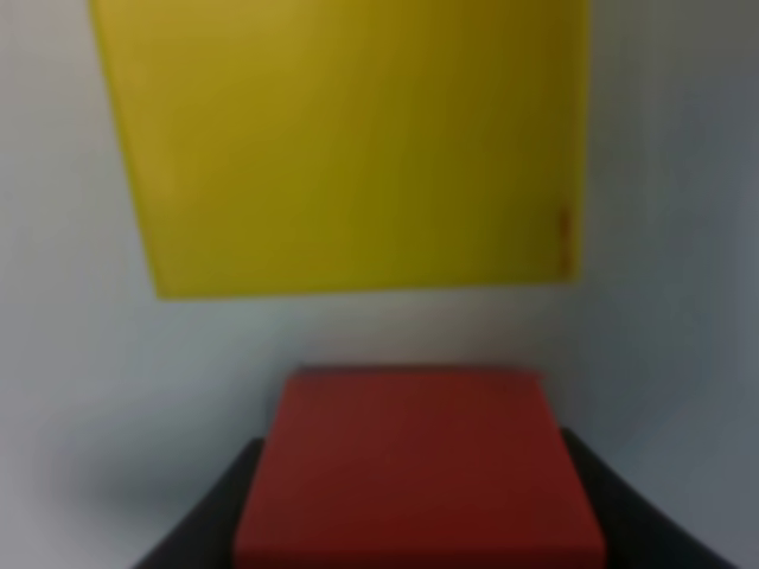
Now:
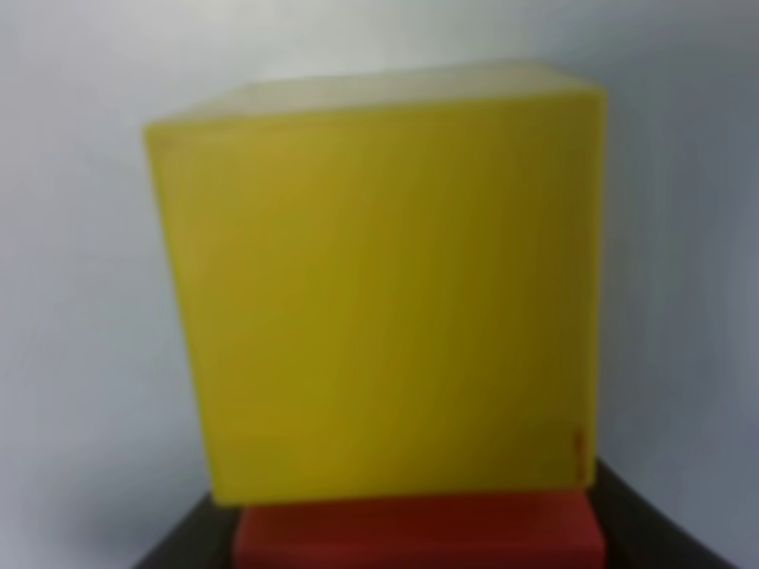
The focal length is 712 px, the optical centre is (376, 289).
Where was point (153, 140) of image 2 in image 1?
out of view
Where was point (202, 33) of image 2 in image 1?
out of view
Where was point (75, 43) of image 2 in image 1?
out of view
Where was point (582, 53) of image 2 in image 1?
out of view
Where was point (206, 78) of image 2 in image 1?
out of view
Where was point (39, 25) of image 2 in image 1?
out of view
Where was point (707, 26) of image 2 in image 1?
out of view
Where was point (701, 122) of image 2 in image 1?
out of view
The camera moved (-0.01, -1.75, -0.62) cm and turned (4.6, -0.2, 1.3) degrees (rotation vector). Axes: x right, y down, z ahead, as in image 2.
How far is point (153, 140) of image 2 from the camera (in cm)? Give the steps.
In image 1: out of view, so can't triangulate
Estimated depth ≈ 7.7 cm
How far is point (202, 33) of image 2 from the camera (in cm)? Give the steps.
In image 1: out of view, so can't triangulate
Estimated depth ≈ 12.1 cm
